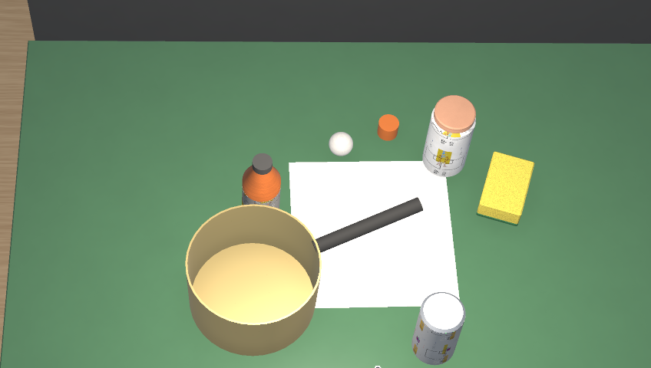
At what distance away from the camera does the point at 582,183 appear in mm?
2325

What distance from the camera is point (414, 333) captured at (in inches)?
83.72

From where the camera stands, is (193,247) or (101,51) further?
(101,51)

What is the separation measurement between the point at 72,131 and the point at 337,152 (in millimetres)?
434

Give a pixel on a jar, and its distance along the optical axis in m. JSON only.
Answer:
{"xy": [449, 136], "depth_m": 2.207}

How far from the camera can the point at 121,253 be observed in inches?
86.97

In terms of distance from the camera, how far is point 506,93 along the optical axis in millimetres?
2410

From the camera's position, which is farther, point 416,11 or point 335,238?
point 416,11

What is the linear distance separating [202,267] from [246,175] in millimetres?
170

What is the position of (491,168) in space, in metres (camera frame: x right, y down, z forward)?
(0.267, -0.025, 2.285)

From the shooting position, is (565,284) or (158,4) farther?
(158,4)

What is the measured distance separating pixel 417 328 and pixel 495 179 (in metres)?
0.32

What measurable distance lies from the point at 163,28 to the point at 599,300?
3.020 ft

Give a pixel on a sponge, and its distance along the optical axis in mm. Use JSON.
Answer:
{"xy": [505, 188], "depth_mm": 2267}

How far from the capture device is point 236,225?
2.17m

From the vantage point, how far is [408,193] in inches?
90.37

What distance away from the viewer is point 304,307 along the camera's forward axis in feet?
6.77

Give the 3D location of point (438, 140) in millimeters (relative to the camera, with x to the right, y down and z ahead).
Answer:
(178, -68, 2229)

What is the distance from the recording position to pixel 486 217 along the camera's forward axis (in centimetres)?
227.8
